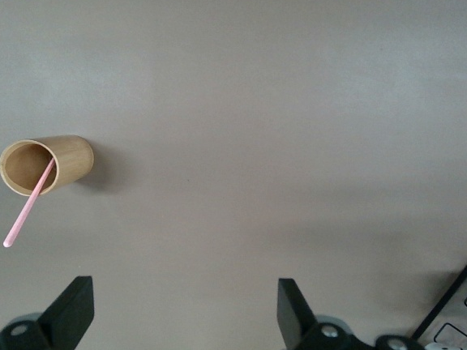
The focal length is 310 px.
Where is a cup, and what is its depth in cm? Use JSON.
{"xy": [26, 158], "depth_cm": 47.0}
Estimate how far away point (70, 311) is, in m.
0.124
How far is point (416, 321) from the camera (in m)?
0.590
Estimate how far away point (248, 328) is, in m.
0.601
